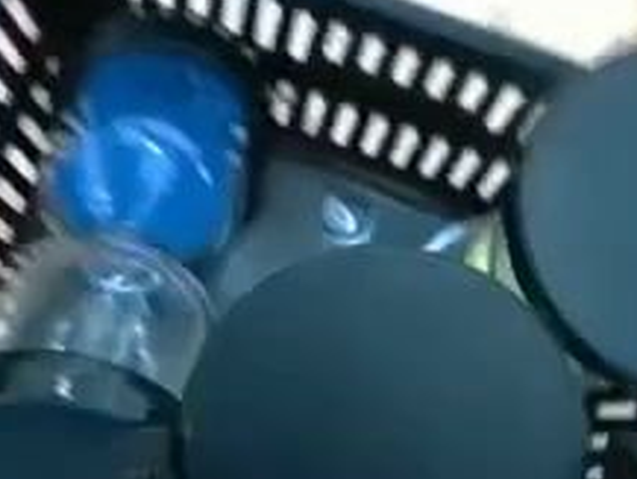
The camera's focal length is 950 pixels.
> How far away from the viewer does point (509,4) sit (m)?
The distance from the camera to point (509,4) is 0.238m.
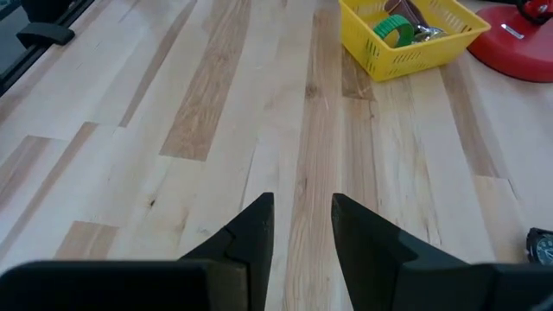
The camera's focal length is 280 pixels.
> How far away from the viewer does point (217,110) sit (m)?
The distance from the camera to point (217,110) is 0.307m.
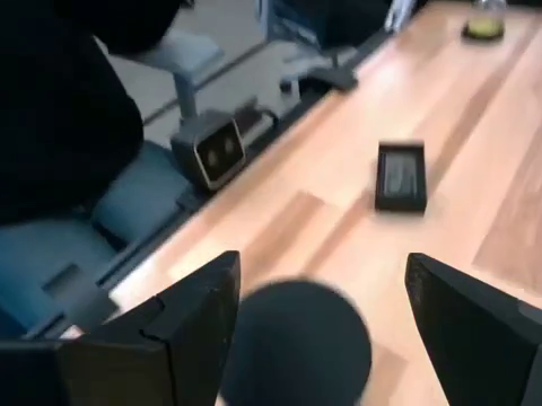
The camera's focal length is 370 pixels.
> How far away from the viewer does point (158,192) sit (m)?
The distance from the camera to point (158,192) is 0.544m.
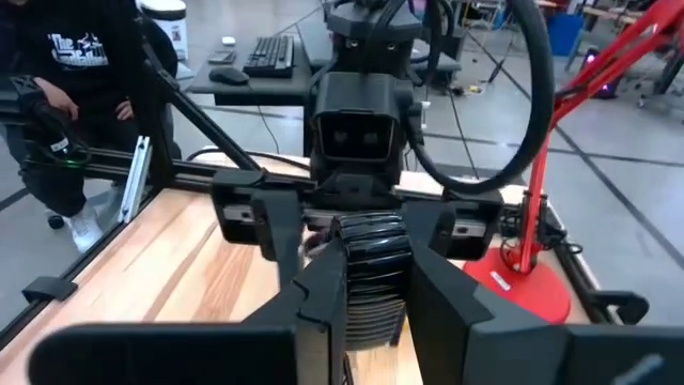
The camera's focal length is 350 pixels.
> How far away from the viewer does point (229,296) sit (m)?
The distance from the camera to point (229,296) is 0.476m.
